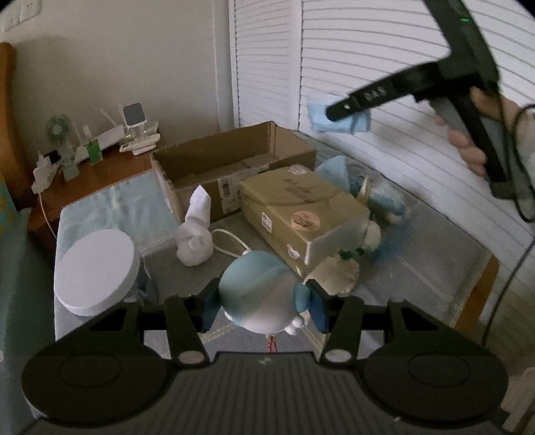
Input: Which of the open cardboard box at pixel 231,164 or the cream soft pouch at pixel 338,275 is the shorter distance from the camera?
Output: the cream soft pouch
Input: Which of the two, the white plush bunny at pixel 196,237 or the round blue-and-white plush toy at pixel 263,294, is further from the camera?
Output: the white plush bunny
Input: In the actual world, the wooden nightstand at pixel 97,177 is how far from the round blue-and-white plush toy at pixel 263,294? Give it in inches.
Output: 26.5 in
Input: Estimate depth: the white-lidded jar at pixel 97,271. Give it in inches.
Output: 7.4 in
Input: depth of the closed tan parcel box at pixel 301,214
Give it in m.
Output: 0.251 m
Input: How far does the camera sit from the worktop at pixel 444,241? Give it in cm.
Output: 29.7 cm
